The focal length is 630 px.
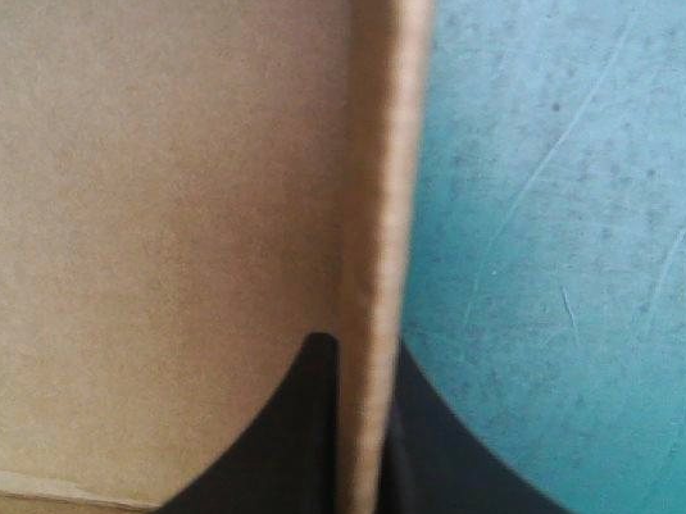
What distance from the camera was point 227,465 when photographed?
0.08 metres

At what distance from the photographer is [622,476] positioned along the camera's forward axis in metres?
0.19

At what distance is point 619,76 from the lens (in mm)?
166

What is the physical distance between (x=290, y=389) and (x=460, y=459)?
29mm

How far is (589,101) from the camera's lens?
16.8 cm

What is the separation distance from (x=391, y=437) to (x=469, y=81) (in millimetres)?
114

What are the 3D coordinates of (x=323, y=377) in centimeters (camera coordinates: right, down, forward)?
(-0.3, 1.9, 10.1)

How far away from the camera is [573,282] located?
18.0 centimetres

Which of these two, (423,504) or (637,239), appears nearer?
(423,504)

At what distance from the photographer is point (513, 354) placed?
0.613ft

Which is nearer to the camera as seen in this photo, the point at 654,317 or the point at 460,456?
the point at 460,456

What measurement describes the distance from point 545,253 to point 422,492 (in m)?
0.12

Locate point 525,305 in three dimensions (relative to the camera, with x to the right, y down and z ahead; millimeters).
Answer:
(52, 14, 183)

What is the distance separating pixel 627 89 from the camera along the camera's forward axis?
6.56 inches

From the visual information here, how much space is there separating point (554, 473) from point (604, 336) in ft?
0.15

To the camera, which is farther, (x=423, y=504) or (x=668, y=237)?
(x=668, y=237)

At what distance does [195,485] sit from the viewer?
0.243 feet

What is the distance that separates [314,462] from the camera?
79 millimetres

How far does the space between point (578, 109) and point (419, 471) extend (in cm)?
12.5

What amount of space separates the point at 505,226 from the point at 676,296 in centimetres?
5.1

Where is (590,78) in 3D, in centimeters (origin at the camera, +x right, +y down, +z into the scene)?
(6.6, -4.7, 16.7)
